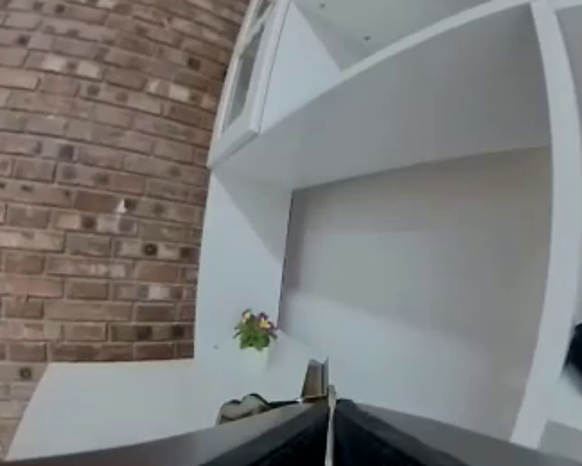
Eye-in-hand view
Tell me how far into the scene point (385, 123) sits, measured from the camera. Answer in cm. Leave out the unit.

33.4

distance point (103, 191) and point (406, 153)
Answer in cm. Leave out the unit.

73.0

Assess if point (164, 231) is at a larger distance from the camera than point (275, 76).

yes

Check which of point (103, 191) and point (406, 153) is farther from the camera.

point (103, 191)

